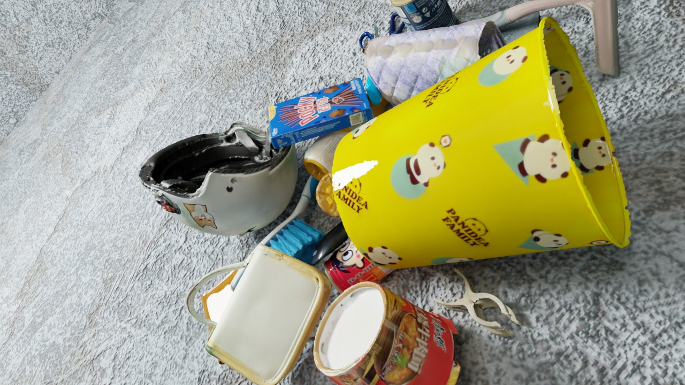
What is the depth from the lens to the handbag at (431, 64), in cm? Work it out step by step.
Opposite edges: (376, 87), (493, 22)
Physical size across the view ≈ 19.2 cm
Size in the image = √((493 − 376)² + (87 − 22)²) = 134 px
Focal length ≈ 490 px
Depth = focal length × physical size / size in the image = 490 × 19.2 / 134 = 70.2 cm
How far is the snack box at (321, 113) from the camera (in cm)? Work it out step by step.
Opposite edges: (269, 129), (368, 98)
Physical size across the view ≈ 16.1 cm
Size in the image = √((368 − 269)² + (129 − 98)²) = 104 px
Depth = focal length × physical size / size in the image = 490 × 16.1 / 104 = 75.9 cm
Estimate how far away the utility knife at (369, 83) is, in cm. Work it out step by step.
Opposite edges: (374, 26), (377, 105)
Physical size across the view ≈ 13.4 cm
Size in the image = √((377 − 374)² + (105 − 26)²) = 79 px
Depth = focal length × physical size / size in the image = 490 × 13.4 / 79 = 83.1 cm
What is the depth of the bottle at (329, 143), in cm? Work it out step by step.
Opposite edges: (383, 99), (314, 177)
Physical size across the view ≈ 16.8 cm
Size in the image = √((383 − 314)² + (177 − 99)²) = 104 px
Depth = focal length × physical size / size in the image = 490 × 16.8 / 104 = 79.2 cm
